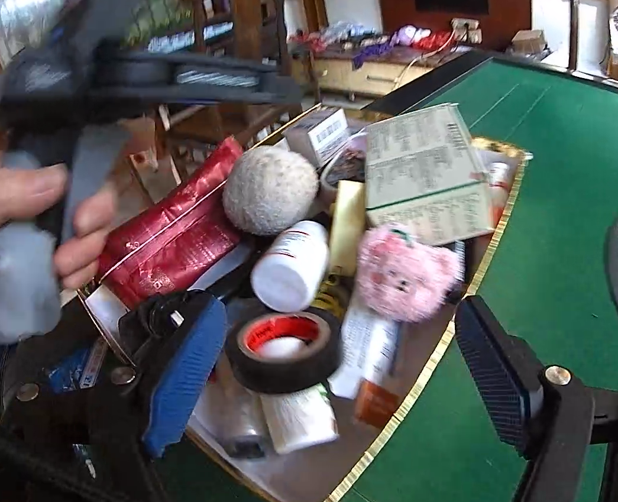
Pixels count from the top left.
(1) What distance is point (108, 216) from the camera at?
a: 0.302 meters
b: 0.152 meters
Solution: b: 0.152 meters
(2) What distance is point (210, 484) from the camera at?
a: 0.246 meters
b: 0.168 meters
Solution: b: 0.168 meters
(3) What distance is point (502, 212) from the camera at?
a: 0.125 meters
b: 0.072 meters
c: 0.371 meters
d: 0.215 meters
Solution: d: 0.215 meters
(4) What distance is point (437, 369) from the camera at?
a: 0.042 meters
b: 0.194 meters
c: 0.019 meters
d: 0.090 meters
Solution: b: 0.194 meters
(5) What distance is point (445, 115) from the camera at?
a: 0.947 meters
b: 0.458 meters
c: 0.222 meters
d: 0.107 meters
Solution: c: 0.222 meters
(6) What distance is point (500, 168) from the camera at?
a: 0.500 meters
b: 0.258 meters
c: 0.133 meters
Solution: b: 0.258 meters
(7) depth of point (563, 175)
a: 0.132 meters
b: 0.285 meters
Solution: b: 0.285 meters
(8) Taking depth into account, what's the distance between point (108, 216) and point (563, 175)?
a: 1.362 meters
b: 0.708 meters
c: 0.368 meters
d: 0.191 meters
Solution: c: 0.368 meters
